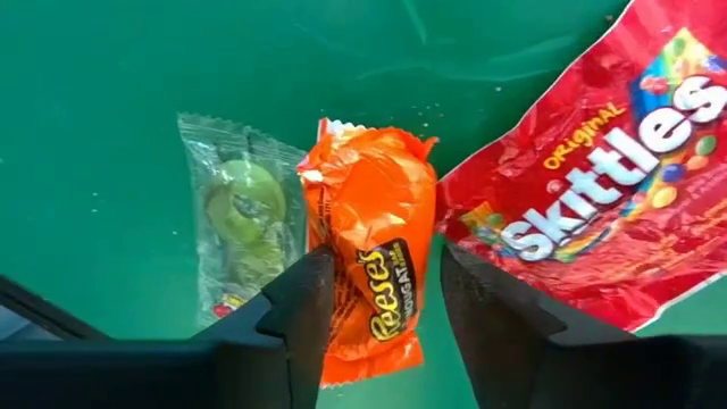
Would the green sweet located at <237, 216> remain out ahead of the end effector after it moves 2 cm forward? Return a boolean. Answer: False
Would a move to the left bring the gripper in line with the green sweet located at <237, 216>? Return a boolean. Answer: True
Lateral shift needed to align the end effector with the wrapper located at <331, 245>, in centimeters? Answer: left: 1.9
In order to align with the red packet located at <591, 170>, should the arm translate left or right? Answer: right
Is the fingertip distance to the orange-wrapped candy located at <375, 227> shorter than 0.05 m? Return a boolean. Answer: True
